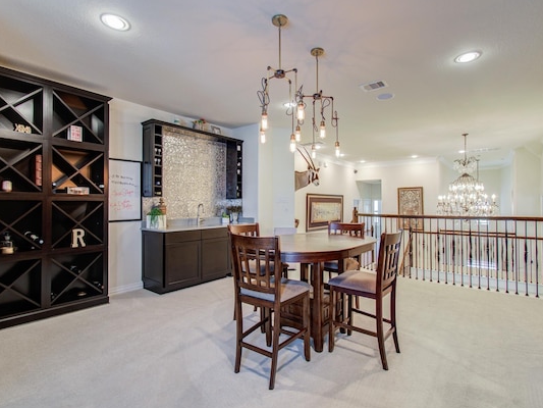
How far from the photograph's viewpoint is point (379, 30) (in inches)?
89.6

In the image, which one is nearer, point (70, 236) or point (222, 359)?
point (222, 359)

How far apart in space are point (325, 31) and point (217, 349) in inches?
107

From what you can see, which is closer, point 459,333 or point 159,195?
point 459,333

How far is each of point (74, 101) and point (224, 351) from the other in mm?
3354

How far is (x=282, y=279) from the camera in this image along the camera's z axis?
2.45m

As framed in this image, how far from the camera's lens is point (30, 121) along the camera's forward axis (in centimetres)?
312

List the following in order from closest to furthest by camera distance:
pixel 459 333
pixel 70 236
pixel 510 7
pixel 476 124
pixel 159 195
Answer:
1. pixel 510 7
2. pixel 459 333
3. pixel 70 236
4. pixel 159 195
5. pixel 476 124

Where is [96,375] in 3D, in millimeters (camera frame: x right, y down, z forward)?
(-1240, 1215, 2080)

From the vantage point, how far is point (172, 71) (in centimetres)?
305

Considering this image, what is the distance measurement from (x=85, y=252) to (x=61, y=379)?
5.54ft

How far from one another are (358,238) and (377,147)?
4.33 meters

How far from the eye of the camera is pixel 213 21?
86.6 inches

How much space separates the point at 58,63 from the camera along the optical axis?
9.40 feet

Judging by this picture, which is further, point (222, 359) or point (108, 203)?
point (108, 203)

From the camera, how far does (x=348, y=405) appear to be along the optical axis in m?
1.77

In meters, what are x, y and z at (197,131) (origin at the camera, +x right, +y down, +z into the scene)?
(-1.15, -1.13, 4.51)

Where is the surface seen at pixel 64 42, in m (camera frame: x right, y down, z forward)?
(-1.76, -1.38, 2.49)

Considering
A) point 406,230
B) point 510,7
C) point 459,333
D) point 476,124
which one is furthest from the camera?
point 406,230

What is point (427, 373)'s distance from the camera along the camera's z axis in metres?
2.09

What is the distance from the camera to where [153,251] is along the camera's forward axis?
3.97 meters

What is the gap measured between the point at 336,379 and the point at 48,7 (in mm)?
3281

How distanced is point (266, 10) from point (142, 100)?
253 centimetres
